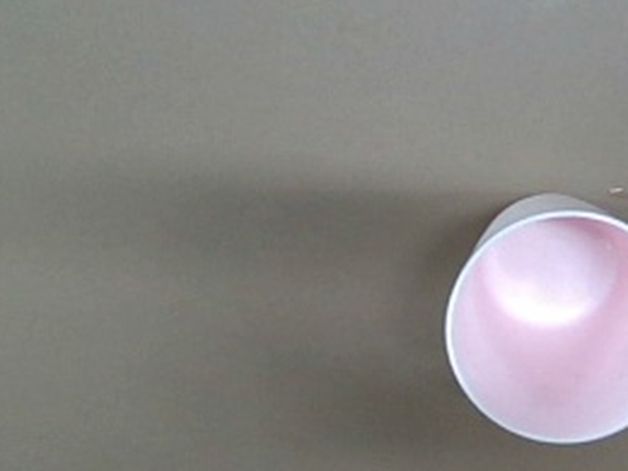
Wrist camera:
Q: How far does the camera sit from point x=76, y=134?
A: 3.627 meters B: 0.806 meters C: 1.710 meters D: 0.380 meters
A: D: 0.380 meters
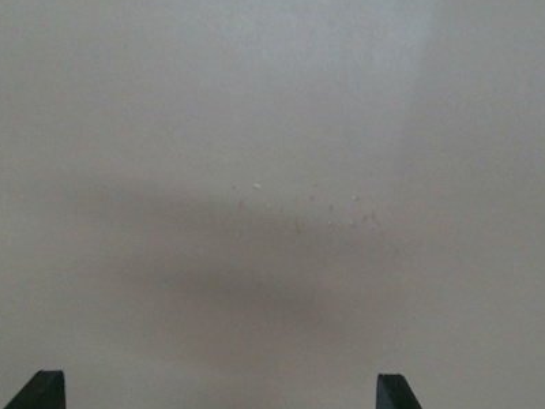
Q: How far does the camera sit from point x=146, y=367?
A: 0.187 meters B: 0.346 meters C: 0.640 meters
A: C: 0.640 meters
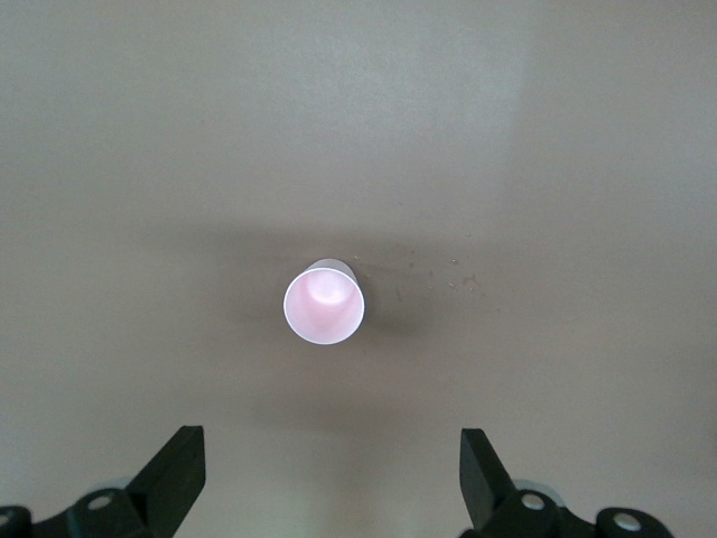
Q: How far does the camera sit from point x=252, y=419?
A: 0.350 meters B: 0.535 meters
A: B: 0.535 meters
